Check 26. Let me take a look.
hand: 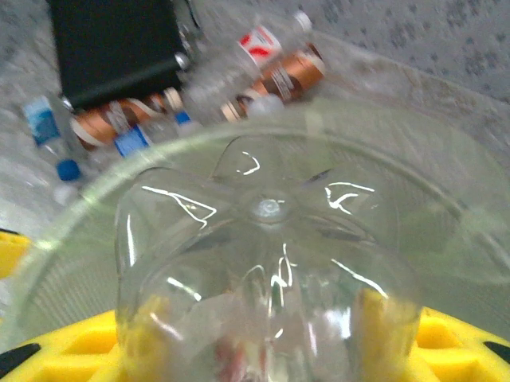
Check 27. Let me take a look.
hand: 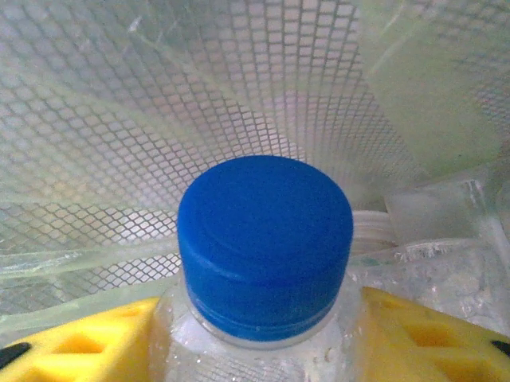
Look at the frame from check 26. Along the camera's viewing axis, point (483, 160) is 13.9 centimeters out.
